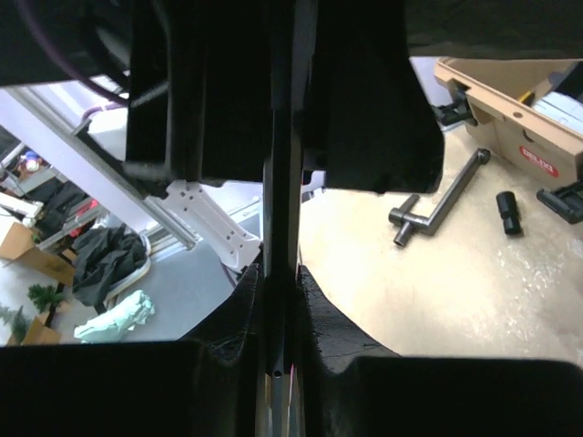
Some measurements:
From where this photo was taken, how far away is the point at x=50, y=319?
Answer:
about 2.640 meters
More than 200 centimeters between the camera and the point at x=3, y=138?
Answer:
no
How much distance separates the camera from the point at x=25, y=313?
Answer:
about 2.563 meters
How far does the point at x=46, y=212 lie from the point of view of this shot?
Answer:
about 1.637 meters
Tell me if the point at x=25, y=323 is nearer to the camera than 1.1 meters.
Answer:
no
